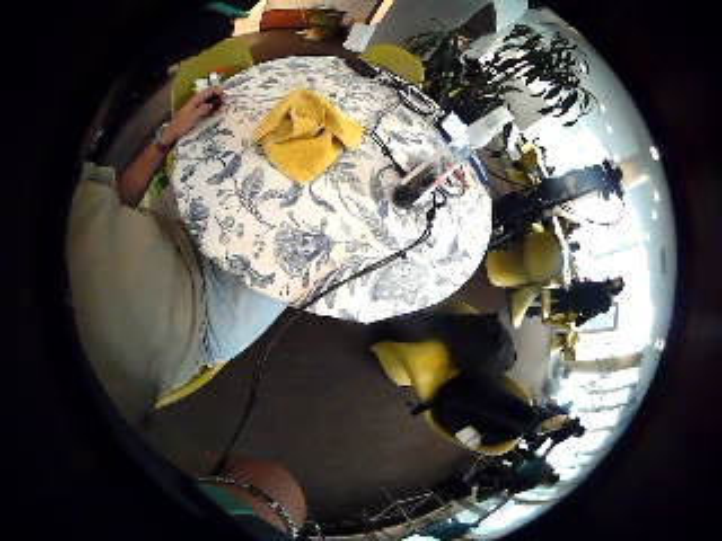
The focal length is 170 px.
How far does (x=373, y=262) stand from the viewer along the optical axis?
0.890 feet

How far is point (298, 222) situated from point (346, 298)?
0.438ft

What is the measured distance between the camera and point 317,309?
0.749 ft

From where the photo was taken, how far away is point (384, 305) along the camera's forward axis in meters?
0.27

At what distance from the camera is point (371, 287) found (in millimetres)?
264

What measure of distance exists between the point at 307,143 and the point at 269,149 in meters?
0.06

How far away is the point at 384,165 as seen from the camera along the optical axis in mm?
320

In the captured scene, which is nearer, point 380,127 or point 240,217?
point 240,217

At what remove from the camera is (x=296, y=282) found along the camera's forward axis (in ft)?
0.73

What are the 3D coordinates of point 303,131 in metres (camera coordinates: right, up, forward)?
(-0.100, 0.204, 0.218)

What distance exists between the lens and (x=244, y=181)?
0.704 ft

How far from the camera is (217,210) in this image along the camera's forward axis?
7.61 inches

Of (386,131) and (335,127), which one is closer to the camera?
(335,127)

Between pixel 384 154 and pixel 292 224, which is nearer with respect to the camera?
pixel 292 224

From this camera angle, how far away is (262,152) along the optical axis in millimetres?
229

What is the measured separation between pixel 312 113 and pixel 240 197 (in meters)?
0.19

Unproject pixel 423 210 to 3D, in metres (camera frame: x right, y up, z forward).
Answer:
(0.117, 0.103, 0.334)

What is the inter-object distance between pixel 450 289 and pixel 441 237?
0.11 meters

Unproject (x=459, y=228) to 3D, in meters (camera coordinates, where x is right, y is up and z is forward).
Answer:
(0.219, 0.075, 0.368)

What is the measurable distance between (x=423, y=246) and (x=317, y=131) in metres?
0.29

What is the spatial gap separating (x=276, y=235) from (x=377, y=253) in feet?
0.52
